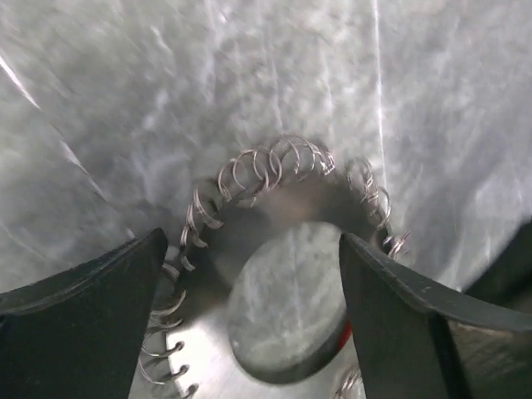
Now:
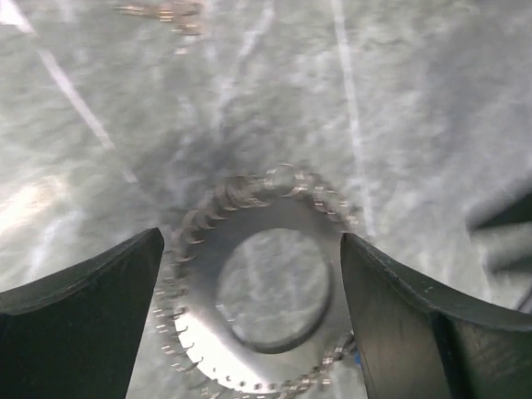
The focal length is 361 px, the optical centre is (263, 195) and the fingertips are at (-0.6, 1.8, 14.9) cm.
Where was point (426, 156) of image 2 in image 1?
[449, 134]
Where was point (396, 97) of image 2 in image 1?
[425, 58]
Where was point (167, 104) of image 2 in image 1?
[130, 38]
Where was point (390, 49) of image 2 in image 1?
out of view
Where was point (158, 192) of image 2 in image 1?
[117, 179]
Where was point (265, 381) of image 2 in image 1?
out of view
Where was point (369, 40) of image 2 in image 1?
out of view
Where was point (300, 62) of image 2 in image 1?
out of view
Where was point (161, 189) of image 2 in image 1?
[124, 174]
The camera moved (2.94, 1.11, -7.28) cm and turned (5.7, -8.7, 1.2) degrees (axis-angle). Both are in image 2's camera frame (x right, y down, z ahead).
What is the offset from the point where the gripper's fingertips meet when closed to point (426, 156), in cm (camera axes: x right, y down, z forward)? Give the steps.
Same point in image 1: (449, 134)
Lens distortion: small
With the camera's turn undone = (449, 134) rotated by (-5.7, 8.7, -1.2) degrees = (521, 162)
Disparity in x = 521 - 426 = 95 px
Pixels from centre = 521 - 263 = 258 px
Depth = (focal length * move right - pixels from centre * move ahead) / disparity = (361 * 2.94 - 258 * (-7.28)) / 95 = (1061.34 - (-1878.24)) / 95 = 2939.58 / 95 = 30.9 cm
Right of the camera ≈ 14.1 cm
Down from the camera ≈ -3.4 cm
Offset = (right, down, depth) - fingertips = (14.1, -3.4, 30.9) - (-0.6, 1.8, 14.9) = (14.7, -5.2, 16.0) cm
Between the fingers? no
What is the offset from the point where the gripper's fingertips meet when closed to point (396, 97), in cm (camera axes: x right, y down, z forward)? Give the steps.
Same point in image 1: (425, 58)
Lens distortion: small
With the camera's turn undone = (425, 58) rotated by (-5.7, 8.7, -1.2) degrees = (486, 84)
Disparity in x = 486 - 396 = 90 px
Pixels from centre = 486 - 263 = 223 px
Depth = (focal length * move right - pixels from centre * move ahead) / disparity = (361 * 2.94 - 223 * (-7.28)) / 90 = (1061.34 - (-1623.44)) / 90 = 2684.78 / 90 = 29.8 cm
Right of the camera ≈ 11.1 cm
Down from the camera ≈ -8.2 cm
Offset = (right, down, depth) - fingertips = (11.1, -8.2, 29.8) - (-0.6, 1.8, 14.9) = (11.7, -10.0, 14.9) cm
Between the fingers? no
